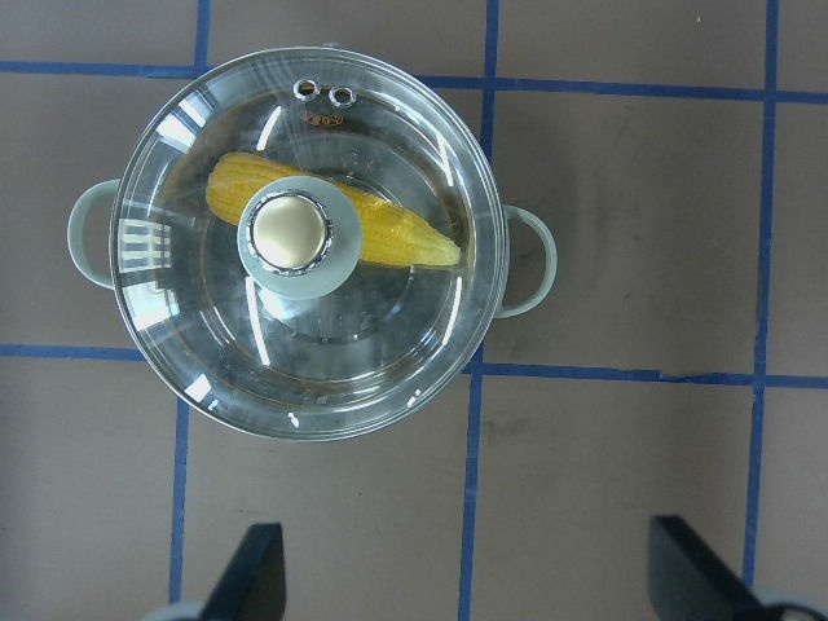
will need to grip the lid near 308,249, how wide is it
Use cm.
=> approx. 24.3 centimeters
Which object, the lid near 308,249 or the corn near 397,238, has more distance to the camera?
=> the corn
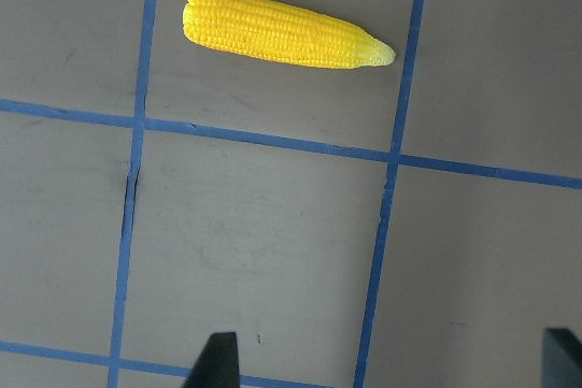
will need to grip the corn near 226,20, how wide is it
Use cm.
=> approx. 4.7 centimeters
